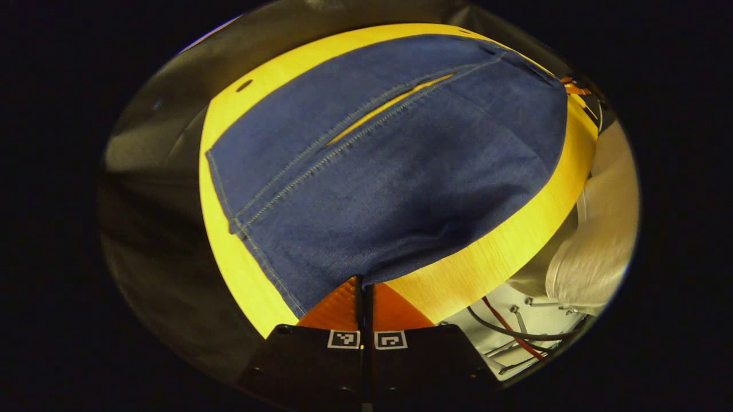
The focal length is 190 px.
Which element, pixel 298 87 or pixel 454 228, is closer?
pixel 454 228

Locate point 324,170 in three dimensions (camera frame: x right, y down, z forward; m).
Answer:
(-0.036, -0.037, 0.151)

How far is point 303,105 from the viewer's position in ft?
0.57

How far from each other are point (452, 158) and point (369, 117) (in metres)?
0.09

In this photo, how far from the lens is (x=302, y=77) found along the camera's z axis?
19.3cm

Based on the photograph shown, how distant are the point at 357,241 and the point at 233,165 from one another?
0.19 m

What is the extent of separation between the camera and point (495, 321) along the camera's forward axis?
0.71 m

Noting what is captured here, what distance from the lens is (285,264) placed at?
147mm

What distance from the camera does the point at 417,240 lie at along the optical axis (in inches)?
5.13

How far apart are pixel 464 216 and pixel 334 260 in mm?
108

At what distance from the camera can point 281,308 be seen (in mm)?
147

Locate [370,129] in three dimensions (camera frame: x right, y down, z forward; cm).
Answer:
(0.4, -8.0, 14.9)

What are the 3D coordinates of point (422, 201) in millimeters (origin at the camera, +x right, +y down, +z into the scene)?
(43, -7, 134)

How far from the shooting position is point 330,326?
0.238 feet

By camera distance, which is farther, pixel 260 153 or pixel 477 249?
pixel 260 153

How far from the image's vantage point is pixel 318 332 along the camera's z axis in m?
0.06

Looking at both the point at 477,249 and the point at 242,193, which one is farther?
the point at 242,193

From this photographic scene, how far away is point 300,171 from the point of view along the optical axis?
6.17 inches

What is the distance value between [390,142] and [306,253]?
129 millimetres

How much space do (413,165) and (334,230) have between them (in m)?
0.09

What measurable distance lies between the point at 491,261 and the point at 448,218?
2.36 inches
